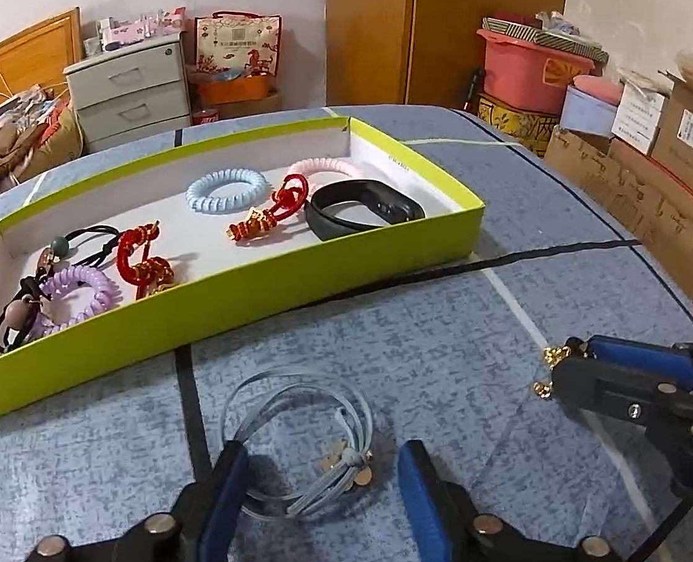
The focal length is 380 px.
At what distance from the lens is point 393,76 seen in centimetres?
102.0

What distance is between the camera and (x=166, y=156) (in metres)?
0.23

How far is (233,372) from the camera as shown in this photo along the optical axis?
140mm

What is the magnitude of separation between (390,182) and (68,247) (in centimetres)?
21.5

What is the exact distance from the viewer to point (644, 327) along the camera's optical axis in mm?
177

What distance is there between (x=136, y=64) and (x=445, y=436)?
1.33 meters

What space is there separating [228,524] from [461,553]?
0.183 feet

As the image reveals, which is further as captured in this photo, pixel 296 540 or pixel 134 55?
pixel 134 55

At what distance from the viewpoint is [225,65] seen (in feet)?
4.37

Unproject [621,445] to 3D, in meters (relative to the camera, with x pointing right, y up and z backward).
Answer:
(0.120, -0.063, -0.122)

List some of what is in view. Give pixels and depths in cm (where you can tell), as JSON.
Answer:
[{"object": "blue cloth-covered desk", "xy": [79, 470], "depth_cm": 10.2}, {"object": "grey-blue cord bracelet", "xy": [306, 449]}]

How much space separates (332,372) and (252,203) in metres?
0.13

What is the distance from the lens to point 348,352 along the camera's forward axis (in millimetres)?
151

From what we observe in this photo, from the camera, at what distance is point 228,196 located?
221mm

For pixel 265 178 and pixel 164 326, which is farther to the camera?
pixel 265 178

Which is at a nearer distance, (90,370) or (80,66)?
(90,370)

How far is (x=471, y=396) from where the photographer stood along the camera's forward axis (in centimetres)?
13.9

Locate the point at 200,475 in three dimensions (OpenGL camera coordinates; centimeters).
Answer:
(-4.9, -6.3, -10.8)
